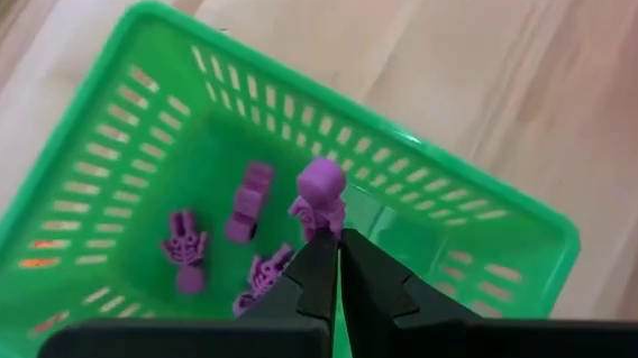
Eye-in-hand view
From where this photo was taken, how far away is the purple skeleton trinket at <320, 195> (millimeters)?
Answer:
101 millimeters.
Taking depth into account, what's the distance between the purple skeleton trinket at <320, 195> and the point at <548, 64> (millimeters)?
Answer:
138 millimeters.
What's the depth to the point at <90, 268> (millimeters)?
Answer:
139 millimeters.
